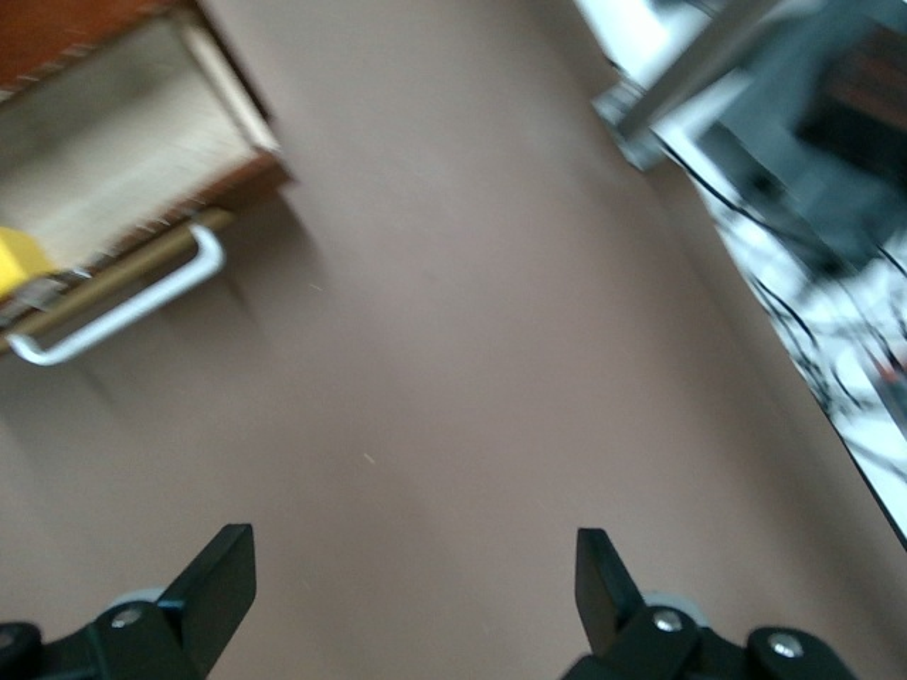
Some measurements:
end effector lateral offset to the yellow block = Left by 30.1 cm
end effector lateral offset to the white handle = Left by 18.3 cm
the yellow block distance along gripper axis = 24.5 cm
forward distance from the gripper tips along the gripper's pointing direction to the white handle = 27.7 cm
